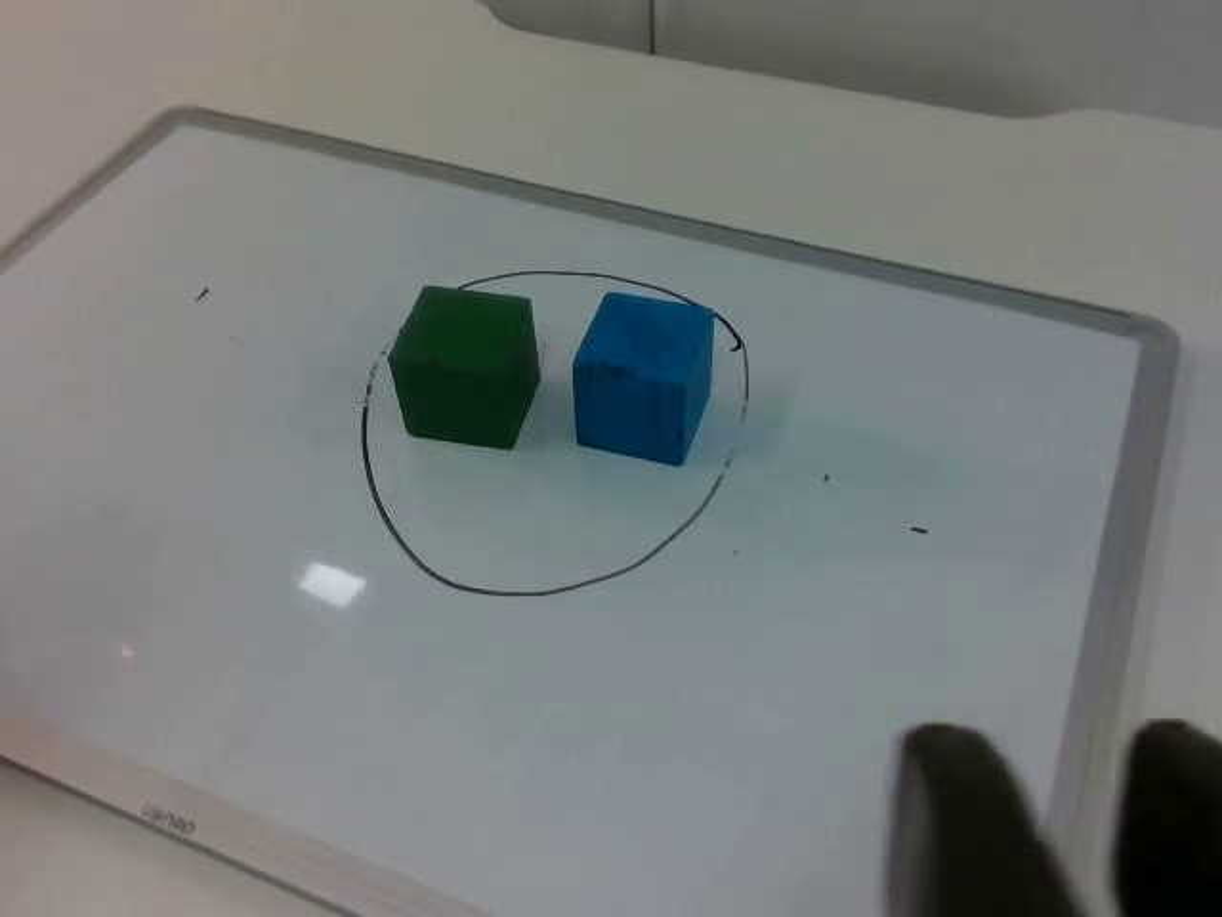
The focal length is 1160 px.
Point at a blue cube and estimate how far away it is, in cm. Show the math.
Location: (642, 363)
Endpoints: (626, 455), (656, 301)
Apparent size = √((656 - 626)² + (455 - 301)²) = 157 px
Real size ≈ 6.8 cm
Depth = focal length × real size / apparent size = 1160 × 6.8 / 157 = 50.2 cm
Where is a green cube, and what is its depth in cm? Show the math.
Location: (464, 354)
Endpoints: (455, 442), (473, 292)
Apparent size = √((473 - 455)² + (442 - 292)²) = 151 px
Real size ≈ 6.7 cm
Depth = focal length × real size / apparent size = 1160 × 6.7 / 151 = 51.5 cm
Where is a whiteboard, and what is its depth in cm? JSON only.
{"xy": [235, 667], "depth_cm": 45.3}
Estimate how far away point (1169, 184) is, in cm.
63.8
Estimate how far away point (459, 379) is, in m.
0.489
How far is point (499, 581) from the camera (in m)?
0.474
